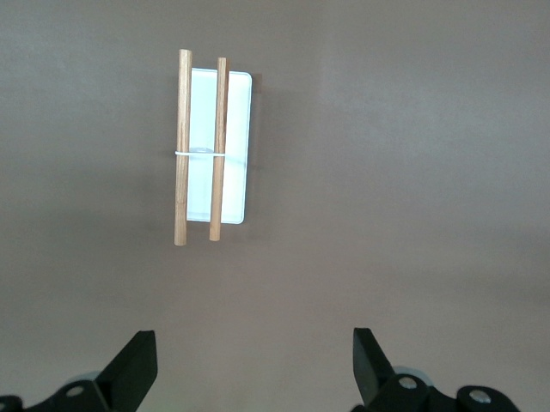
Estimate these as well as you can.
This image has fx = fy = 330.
Query: How far is it from the rack near (183,120) over to the spot at pixel (205,229)?
Result: Around 21.7 centimeters
Query: Compute the depth of the rack near (183,120) in camera coordinates.
Result: Around 39.8 centimeters
Query: At what distance from the camera does the spot at pixel (241,99) appear?
Result: Around 51.6 centimeters
Query: What is the Euclidean distance between the spot at pixel (513,27) and the spot at pixel (141,183)?
Result: Around 63.2 centimeters
